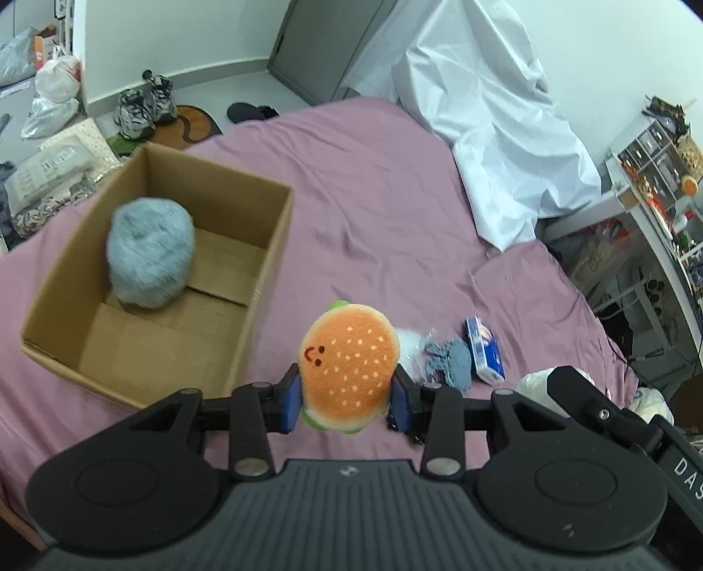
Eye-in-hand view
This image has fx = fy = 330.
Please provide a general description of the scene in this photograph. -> A black gripper holds a plush toy resembling a burger above a surface covered with a mauve sheet. An open cardboard box containing a fuzzy grey-blue item stands on the left, and a few small items lie beyond the gripper. In the background are a pair of shoes on the floor, a draped white sheet and a cluttered shelf unit.
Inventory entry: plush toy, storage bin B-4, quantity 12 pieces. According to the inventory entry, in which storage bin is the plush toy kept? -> The plush toy is kept in storage bin B-4.
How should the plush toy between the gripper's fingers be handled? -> It should be held with light, even pressure, as it appears soft and could be squashed.
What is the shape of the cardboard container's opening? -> Rectangular
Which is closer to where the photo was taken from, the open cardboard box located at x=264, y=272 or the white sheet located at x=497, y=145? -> the open cardboard box
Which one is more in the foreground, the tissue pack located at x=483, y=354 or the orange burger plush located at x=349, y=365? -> the orange burger plush
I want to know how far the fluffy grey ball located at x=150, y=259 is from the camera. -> 0.213 m
